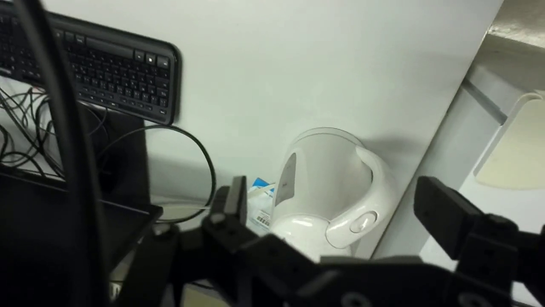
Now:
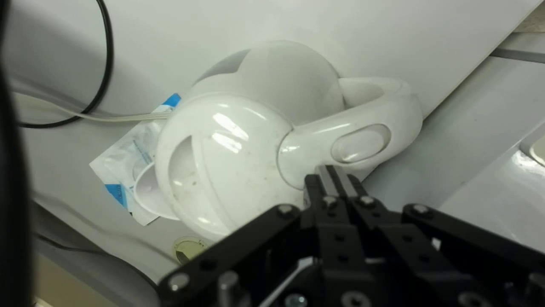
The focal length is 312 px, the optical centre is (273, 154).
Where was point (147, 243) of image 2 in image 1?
hidden
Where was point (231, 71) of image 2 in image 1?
[291, 196]
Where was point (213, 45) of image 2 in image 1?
[270, 144]
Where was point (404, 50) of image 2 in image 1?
[395, 109]
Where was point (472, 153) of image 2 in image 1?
[454, 178]
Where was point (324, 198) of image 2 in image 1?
on the gripper
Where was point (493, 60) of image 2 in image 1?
[462, 93]
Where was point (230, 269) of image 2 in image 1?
on the gripper
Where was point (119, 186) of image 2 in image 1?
hidden
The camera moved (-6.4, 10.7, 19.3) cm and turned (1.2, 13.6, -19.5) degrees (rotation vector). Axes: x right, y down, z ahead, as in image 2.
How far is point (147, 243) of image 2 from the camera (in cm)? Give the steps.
Same point in image 1: hidden, so can't triangulate
Estimated depth ≈ 54.6 cm
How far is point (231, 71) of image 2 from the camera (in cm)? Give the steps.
Same point in image 1: (291, 196)
Lens distortion: small
With the camera's turn undone = (291, 196) rotated by (-1.2, -13.6, 19.5) degrees = (201, 194)
Parallax in y = 194 − 71 = 123 px
Pixels from centre = 194 − 154 = 40 px
Depth = (focal length × move down − pixels from centre × move ahead) ÷ parallax = (312 × 10.7 − 40 × 19.3) ÷ 123 = (3338.4 − 772) ÷ 123 = 2566.4 ÷ 123 = 20.9 cm
